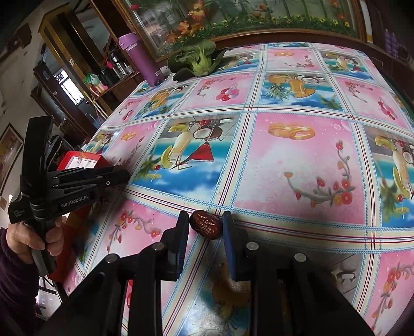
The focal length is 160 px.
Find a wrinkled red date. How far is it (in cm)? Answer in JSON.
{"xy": [206, 225], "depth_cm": 11.7}
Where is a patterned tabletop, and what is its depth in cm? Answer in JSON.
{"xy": [298, 161], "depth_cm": 13.2}
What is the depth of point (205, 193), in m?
0.151
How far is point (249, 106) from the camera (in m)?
0.200
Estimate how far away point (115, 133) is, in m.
0.343
